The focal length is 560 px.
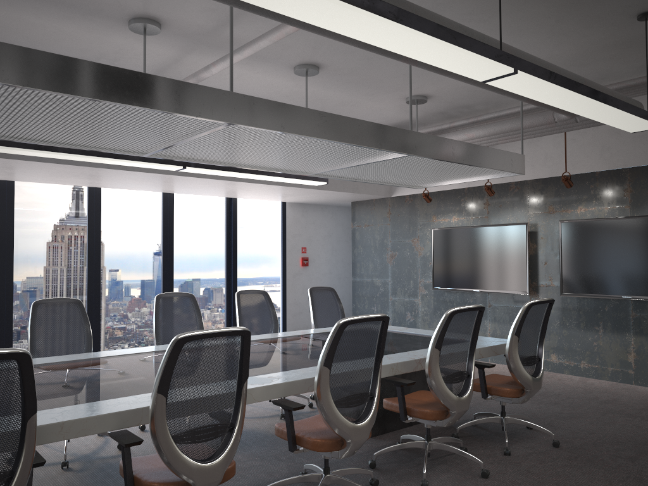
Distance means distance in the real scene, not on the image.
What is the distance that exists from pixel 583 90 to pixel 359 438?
8.16 feet

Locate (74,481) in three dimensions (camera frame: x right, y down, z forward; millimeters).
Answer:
(-1668, 1592, 3750)

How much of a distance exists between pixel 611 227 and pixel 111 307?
691 centimetres

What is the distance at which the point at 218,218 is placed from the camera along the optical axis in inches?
378

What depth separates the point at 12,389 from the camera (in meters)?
2.11

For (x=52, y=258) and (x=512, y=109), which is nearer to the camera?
(x=512, y=109)

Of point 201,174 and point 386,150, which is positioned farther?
point 201,174

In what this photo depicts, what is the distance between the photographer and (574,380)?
6.77m

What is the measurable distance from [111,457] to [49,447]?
632mm

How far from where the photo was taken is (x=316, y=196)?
370 inches

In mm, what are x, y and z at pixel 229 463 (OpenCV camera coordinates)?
(-444, 1036, 2636)

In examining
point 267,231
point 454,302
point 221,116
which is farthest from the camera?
point 267,231

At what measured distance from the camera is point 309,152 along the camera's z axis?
439 cm

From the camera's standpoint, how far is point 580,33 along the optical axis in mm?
4685

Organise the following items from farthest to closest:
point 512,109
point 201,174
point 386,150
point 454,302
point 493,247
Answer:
1. point 454,302
2. point 493,247
3. point 201,174
4. point 512,109
5. point 386,150

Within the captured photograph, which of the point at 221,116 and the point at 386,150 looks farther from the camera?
the point at 386,150

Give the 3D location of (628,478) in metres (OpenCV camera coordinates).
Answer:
(2.03, 1.57, 3.75)

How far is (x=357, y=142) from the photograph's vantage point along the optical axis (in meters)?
4.05

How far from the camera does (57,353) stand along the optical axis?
4514 mm

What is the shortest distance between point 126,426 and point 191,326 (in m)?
2.69

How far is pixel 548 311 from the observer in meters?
4.49

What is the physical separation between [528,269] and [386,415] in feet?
11.9

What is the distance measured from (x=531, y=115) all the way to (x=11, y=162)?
5.50 meters
